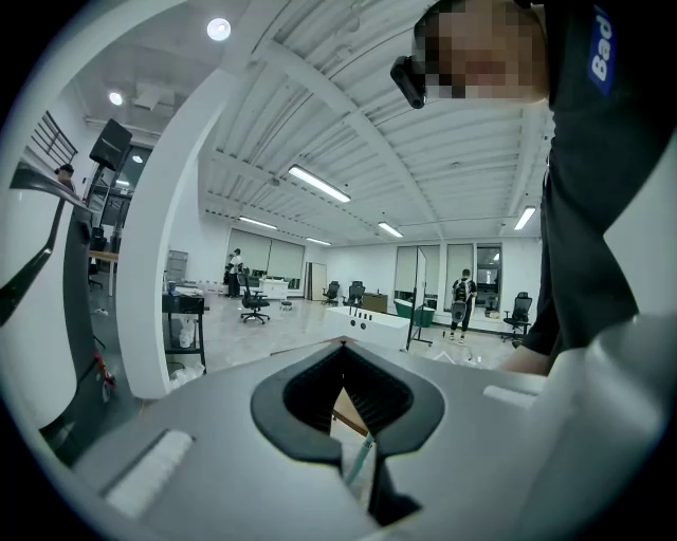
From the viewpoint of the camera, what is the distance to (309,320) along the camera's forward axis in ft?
12.788

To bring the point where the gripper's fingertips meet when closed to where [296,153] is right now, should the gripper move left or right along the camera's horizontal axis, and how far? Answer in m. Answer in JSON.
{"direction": "left", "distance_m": 0.657}

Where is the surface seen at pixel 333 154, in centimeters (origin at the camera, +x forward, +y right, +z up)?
(202.8, -9.9, 158.4)

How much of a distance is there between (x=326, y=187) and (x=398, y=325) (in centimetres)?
236.9

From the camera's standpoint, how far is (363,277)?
547.7 cm

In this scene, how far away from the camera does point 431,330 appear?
362.0 centimetres

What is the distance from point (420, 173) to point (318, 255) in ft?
14.424

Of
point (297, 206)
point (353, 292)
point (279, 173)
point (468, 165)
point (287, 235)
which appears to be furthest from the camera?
point (287, 235)

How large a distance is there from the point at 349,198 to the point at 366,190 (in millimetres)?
524

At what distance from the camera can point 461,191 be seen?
229.7cm

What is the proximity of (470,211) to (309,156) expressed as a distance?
11.426 feet

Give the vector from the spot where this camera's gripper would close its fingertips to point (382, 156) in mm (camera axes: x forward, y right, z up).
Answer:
(1590, 505, 1374)

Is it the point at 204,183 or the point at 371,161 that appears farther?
the point at 204,183

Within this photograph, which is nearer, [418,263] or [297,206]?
[418,263]

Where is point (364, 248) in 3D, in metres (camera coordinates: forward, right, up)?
(5.540, 0.841, 0.544)

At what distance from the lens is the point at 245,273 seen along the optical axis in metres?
3.172

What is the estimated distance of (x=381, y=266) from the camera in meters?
5.245

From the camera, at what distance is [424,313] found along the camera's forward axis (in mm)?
3960

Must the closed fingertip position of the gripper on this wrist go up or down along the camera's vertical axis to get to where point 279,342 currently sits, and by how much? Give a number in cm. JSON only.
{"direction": "down", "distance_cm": 125.1}

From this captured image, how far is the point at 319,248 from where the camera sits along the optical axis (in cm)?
588.3

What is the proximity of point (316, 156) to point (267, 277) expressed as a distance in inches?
170.14

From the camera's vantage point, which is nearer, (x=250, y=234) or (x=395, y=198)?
(x=395, y=198)

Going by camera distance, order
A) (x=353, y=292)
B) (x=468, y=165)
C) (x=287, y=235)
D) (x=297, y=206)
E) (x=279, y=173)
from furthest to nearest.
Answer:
(x=287, y=235) → (x=353, y=292) → (x=297, y=206) → (x=279, y=173) → (x=468, y=165)

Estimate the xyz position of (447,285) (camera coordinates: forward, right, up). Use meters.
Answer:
(4.276, 3.267, -0.663)

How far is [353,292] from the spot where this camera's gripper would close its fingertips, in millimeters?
4557

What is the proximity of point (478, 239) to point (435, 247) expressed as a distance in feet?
4.511

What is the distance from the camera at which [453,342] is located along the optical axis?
2692 mm
